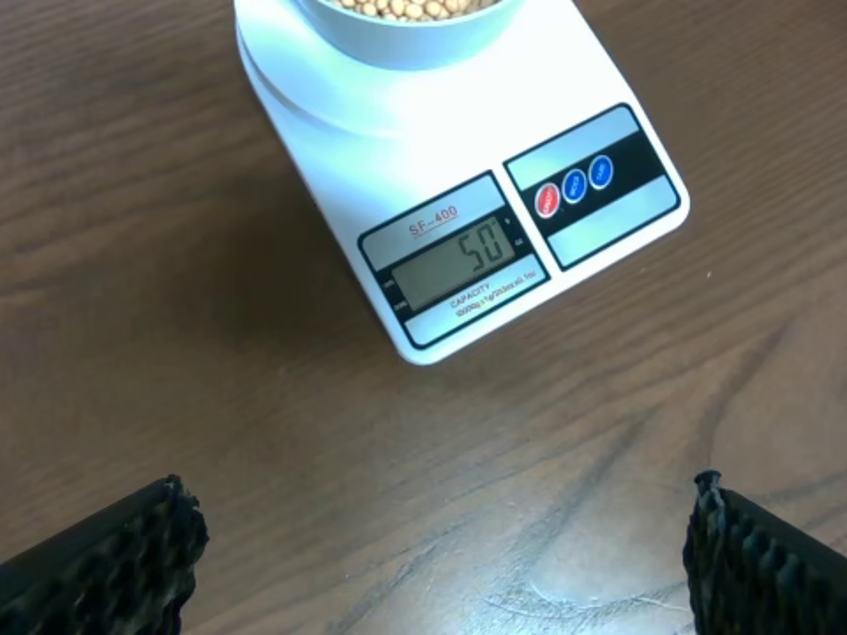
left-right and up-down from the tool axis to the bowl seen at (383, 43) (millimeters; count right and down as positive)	-23, -71
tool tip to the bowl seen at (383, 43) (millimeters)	176
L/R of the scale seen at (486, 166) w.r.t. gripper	right
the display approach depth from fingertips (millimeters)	165
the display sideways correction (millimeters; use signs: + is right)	11
